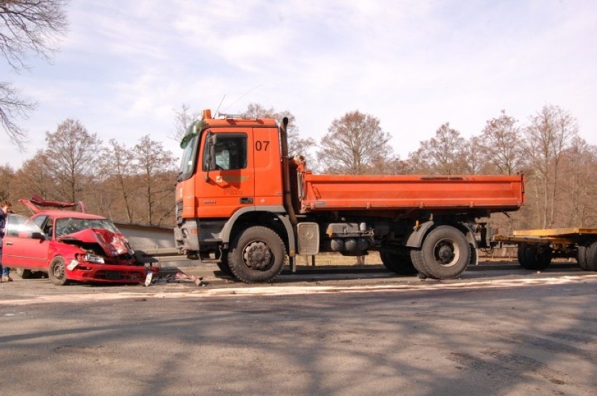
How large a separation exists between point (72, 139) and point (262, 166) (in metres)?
26.1

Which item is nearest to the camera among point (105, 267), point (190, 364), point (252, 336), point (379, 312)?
point (190, 364)

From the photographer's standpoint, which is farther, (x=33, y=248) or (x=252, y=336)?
(x=33, y=248)

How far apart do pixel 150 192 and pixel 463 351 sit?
29.6m

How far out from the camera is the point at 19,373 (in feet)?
14.4

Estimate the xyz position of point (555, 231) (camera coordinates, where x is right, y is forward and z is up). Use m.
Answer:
(7.51, 14.95, -0.97)

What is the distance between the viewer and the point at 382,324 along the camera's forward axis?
657 cm

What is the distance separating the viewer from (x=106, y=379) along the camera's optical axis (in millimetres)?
4289

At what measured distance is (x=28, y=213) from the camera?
67.1ft

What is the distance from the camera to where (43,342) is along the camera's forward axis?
536 cm

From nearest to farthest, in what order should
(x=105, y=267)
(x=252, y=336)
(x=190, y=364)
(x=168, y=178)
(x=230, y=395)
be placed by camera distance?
(x=230, y=395) < (x=190, y=364) < (x=252, y=336) < (x=105, y=267) < (x=168, y=178)

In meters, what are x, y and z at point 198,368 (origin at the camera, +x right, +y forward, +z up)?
(-0.90, 4.62, -1.54)

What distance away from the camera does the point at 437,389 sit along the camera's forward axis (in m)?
4.26

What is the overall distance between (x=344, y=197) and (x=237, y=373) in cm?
689

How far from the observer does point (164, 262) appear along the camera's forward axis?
1271cm

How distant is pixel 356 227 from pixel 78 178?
26.2m

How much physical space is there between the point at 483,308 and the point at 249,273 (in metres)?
4.77

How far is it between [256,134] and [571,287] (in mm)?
7186

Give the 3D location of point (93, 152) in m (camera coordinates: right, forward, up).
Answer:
(-13.30, 33.19, 2.98)

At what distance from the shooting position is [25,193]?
31.3m

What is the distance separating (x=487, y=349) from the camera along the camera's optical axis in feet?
18.1

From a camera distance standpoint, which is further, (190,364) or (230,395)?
(190,364)

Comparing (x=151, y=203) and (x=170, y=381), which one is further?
(x=151, y=203)
